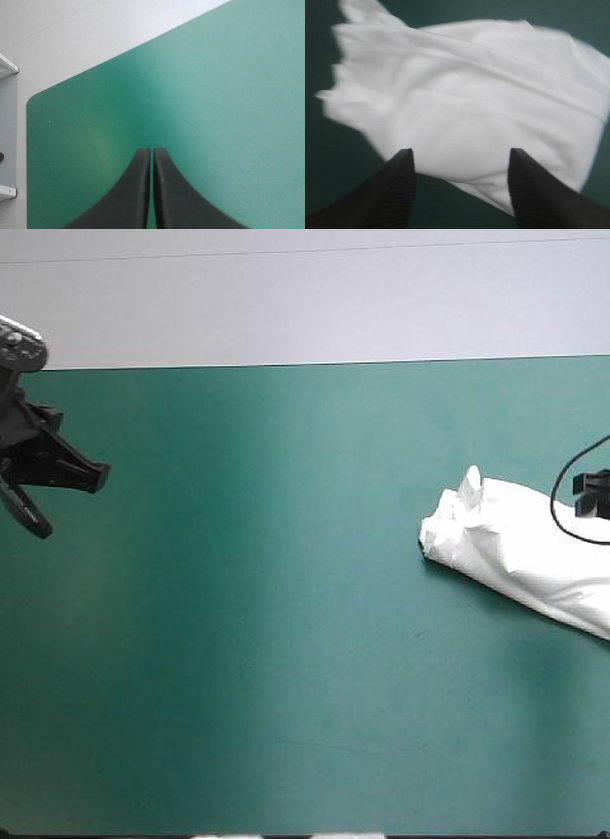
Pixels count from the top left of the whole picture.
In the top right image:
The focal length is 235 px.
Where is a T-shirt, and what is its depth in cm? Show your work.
Pixel: (466, 94)
Edge pixels: (333, 66), (599, 141)
Size in pixels = sqrt((599 - 333)^2 + (141 - 66)^2) = 276 px
True size ≈ 33.4 cm
Depth = focal length * true size / size in pixels = 235 * 33.4 / 276 = 28.4 cm
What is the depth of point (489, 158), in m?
0.263
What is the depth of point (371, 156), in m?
0.310
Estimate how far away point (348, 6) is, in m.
0.303
